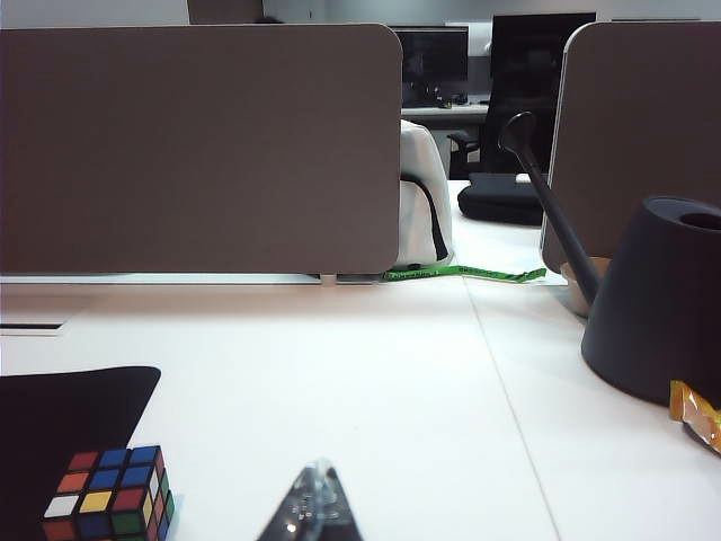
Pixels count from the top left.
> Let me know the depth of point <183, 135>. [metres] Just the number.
0.66
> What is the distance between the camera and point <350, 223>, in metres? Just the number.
0.70
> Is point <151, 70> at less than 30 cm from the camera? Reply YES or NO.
NO
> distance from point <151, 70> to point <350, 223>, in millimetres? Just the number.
312
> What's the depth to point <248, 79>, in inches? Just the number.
25
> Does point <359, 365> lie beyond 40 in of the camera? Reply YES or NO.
NO
